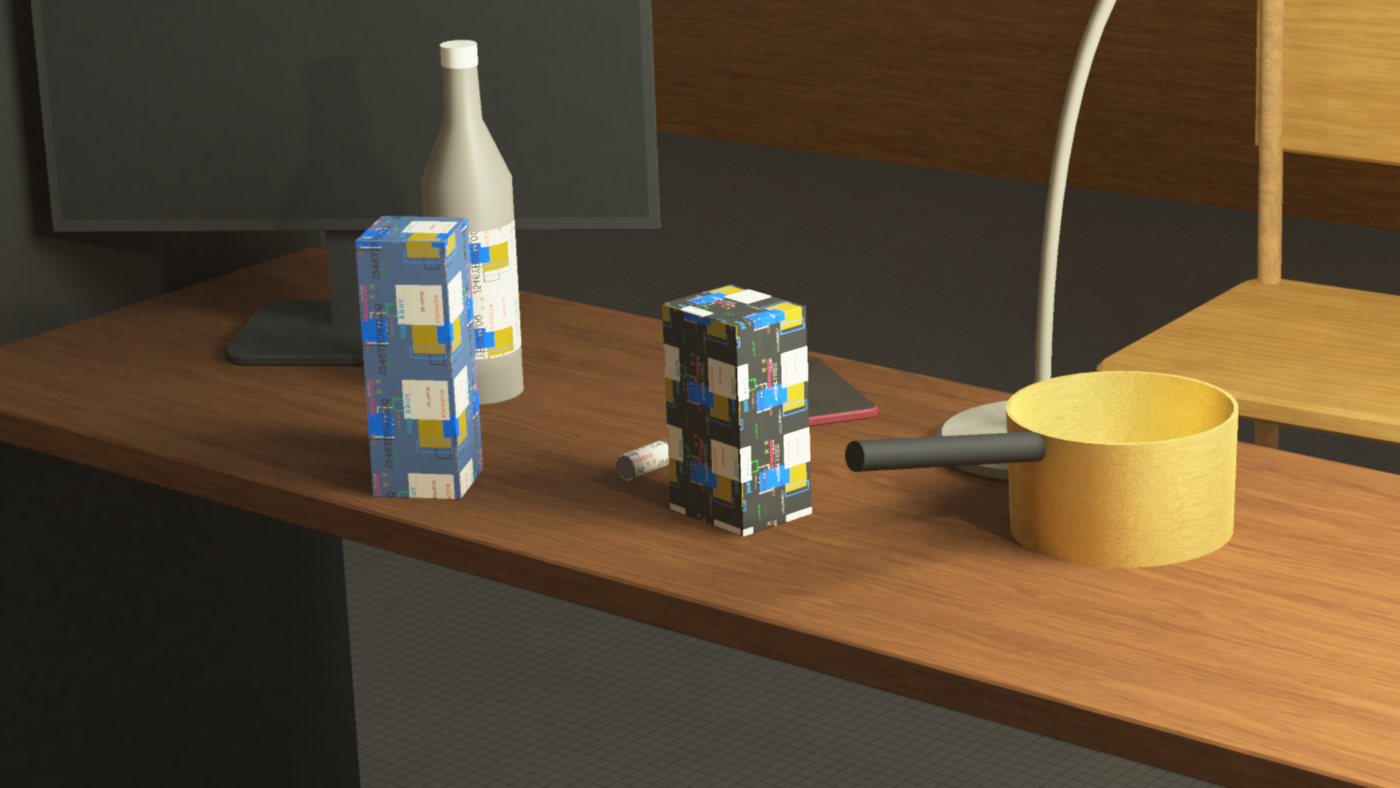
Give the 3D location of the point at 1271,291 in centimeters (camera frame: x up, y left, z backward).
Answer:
(12.1, -67.4, -406.5)

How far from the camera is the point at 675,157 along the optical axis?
663.8 cm

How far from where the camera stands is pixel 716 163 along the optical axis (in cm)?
658.2

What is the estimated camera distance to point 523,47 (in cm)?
299.0

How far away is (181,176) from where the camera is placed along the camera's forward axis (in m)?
3.064

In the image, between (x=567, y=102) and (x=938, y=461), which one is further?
(x=567, y=102)

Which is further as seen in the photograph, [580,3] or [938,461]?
[580,3]

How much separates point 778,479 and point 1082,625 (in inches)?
11.92

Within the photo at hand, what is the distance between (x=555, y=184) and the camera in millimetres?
3026

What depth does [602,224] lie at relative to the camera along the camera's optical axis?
9.951 ft

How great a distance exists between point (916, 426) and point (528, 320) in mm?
472

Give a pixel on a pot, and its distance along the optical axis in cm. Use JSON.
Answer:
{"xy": [1100, 480], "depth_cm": 247.2}

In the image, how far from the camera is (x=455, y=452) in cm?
266.7

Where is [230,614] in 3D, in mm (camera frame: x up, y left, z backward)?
(-217, 462, -3395)

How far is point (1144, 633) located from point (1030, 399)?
0.279 meters

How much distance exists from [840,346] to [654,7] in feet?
4.955

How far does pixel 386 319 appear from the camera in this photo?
2644 millimetres

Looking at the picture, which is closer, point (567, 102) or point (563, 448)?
point (563, 448)

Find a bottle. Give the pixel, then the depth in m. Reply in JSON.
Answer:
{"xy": [487, 203], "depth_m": 2.853}
